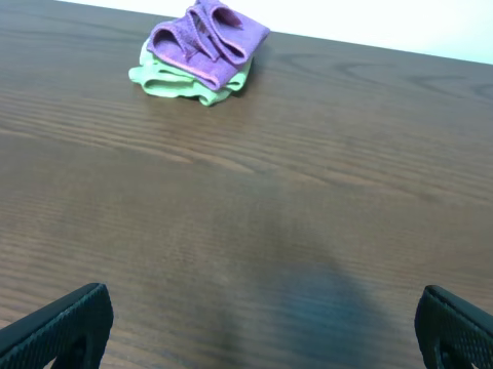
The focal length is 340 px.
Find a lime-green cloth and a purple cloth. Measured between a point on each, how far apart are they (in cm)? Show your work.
Lime-green cloth: at (166, 82), depth ≈ 37.8 cm
Purple cloth: at (204, 42), depth ≈ 36.0 cm
Difference in the image plane ≈ 6.0 cm
Depth difference = 37.8 - 36.0 = 1.8 cm
Distance = sqrt(difference in the image plane^2 + depth difference^2) = sqrt(6.0^2 + 1.8^2) = 6.3 cm
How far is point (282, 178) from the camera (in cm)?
32.0
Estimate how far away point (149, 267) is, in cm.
24.3
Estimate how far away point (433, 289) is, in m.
0.090
